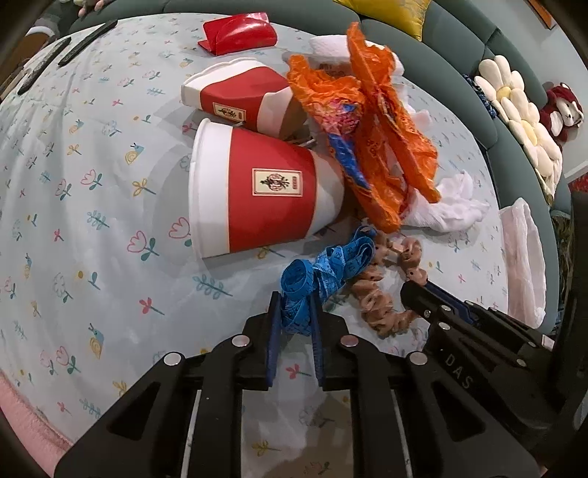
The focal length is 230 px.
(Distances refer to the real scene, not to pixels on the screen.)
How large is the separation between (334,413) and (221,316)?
0.103m

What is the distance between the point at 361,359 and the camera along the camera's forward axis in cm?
6.5

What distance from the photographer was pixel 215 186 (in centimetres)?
10.4

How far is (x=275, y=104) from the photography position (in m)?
0.134

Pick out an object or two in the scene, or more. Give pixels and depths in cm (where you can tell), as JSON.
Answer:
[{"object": "red packet", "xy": [239, 33]}, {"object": "scrunchie", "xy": [378, 305], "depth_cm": 13.8}, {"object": "blue tape measure", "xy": [323, 268], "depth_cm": 12.1}, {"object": "flowered bedsheet", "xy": [92, 183]}]

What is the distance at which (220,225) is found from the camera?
0.110 meters

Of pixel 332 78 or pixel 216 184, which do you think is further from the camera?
pixel 332 78

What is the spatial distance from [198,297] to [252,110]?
0.415 feet

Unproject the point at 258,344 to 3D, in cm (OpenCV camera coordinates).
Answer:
(-1.4, 3.9, 7.6)

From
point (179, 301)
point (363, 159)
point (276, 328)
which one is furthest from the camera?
point (363, 159)

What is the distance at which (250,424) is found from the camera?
0.342 ft

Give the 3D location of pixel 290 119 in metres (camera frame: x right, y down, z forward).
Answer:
(-0.004, -0.085, 0.146)

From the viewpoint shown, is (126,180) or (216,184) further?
(126,180)

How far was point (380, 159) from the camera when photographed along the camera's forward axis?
15.3 cm

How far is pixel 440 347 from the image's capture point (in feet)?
0.270

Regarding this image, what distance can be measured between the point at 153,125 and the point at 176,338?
16.2 centimetres

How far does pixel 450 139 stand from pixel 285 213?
32.1cm

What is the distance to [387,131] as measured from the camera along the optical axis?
134 millimetres
